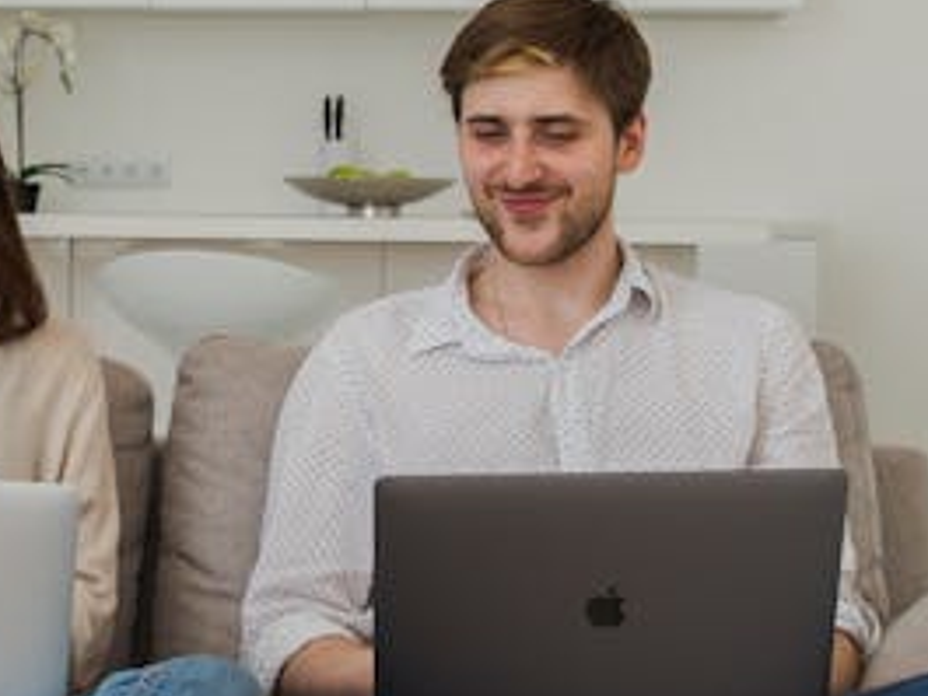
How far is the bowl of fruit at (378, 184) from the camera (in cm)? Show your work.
Edge pixels: (291, 177), (431, 200)
Actual span: about 32.6 cm
Span in the image = sqrt((431 - 291)^2 + (200 - 177)^2) = 142 px
Focal length: about 2650 px
Depth = focal length * actual span / span in the image = 2650 * 32.6 / 142 = 608.4 cm
